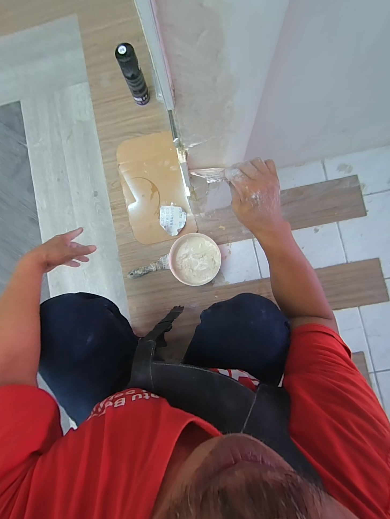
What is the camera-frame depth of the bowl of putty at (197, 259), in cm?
69.8
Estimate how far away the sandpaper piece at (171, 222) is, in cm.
72.0
